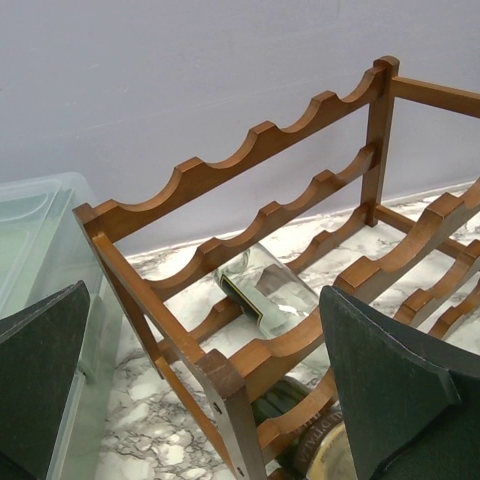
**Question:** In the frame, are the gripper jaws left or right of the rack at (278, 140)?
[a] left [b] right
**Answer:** [a] left

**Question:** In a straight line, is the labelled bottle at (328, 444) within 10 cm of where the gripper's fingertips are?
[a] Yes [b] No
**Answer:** [b] No

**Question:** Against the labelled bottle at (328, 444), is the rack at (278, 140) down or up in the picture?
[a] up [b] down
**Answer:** [a] up

